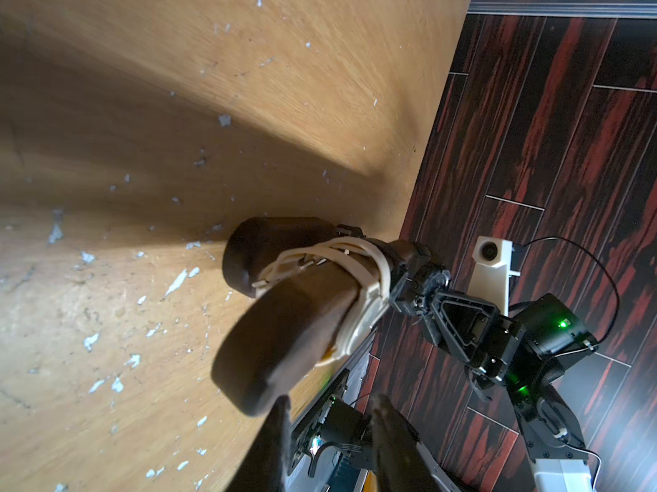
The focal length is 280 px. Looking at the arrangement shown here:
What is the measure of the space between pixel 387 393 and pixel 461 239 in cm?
42.0

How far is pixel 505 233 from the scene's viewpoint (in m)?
0.606

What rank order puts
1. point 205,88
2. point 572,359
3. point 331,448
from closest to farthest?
point 205,88
point 572,359
point 331,448

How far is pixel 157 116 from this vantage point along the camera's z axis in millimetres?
115

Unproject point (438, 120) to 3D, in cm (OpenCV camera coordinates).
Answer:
(25.3, -26.9, 64.7)

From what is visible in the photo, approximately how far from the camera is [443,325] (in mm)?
290

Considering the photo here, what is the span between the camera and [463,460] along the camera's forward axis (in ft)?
2.206

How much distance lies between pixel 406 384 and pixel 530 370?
436mm

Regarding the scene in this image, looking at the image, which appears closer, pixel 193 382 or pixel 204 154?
pixel 204 154

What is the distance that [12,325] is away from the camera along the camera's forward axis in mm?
94

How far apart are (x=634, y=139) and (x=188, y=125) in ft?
2.452

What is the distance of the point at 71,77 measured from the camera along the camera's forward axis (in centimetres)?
8.9

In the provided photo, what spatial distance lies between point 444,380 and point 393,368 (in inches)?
4.81

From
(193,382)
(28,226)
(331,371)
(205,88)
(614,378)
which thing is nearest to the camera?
(28,226)

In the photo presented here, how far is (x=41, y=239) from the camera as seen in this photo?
0.307 feet

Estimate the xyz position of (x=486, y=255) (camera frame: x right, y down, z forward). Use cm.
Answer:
(18.4, 1.1, 32.7)

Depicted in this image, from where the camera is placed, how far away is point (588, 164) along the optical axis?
544 millimetres

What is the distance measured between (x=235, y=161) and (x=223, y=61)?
0.146 feet

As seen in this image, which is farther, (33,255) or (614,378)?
(614,378)

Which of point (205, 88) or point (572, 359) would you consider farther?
point (572, 359)

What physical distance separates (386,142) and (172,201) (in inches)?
12.14

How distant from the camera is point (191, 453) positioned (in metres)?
0.205

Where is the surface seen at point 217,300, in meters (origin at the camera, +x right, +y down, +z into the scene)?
(-0.071, 0.033, 0.180)
